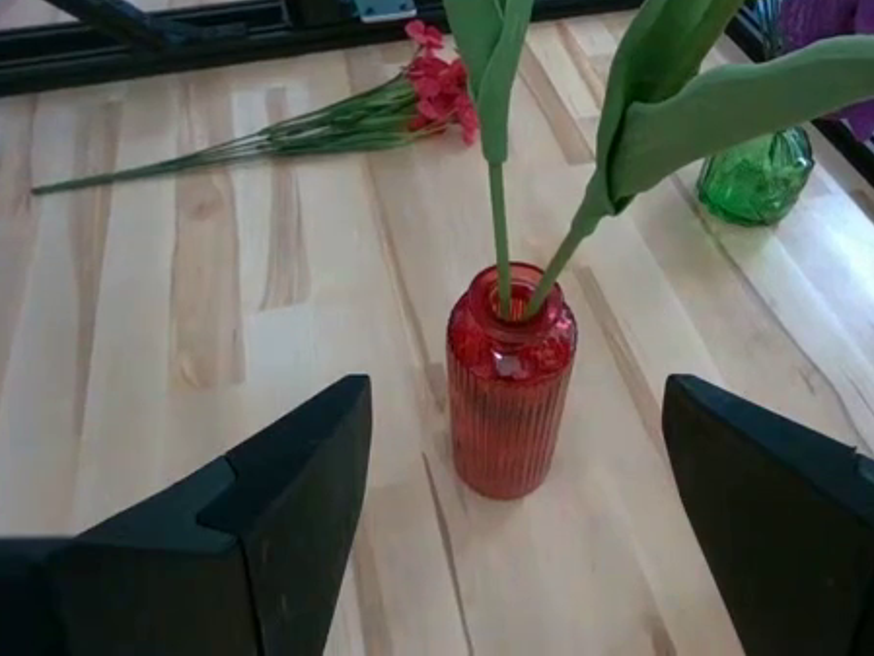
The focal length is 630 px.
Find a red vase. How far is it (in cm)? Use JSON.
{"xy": [509, 353], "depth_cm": 23.5}
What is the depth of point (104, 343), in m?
0.37
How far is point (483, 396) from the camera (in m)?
0.25
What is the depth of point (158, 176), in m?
0.46
